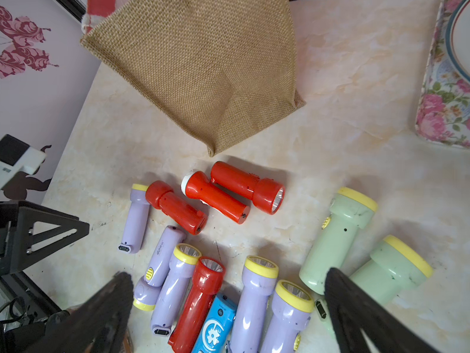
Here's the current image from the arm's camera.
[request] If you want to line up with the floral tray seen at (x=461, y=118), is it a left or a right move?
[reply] Going by the photo, right.
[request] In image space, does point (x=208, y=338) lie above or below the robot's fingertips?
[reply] Point (x=208, y=338) appears below the robot's fingertips in the image.
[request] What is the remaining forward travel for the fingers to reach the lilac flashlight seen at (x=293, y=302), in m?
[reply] Looks like 0.08 m.
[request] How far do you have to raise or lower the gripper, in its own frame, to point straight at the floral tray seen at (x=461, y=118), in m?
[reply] The gripper should go 0.03 m up.
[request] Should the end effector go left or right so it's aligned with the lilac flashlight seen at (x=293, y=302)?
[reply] right
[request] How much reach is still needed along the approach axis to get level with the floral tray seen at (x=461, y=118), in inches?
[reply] Something like 7 in.
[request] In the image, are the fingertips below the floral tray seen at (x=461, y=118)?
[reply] Yes.
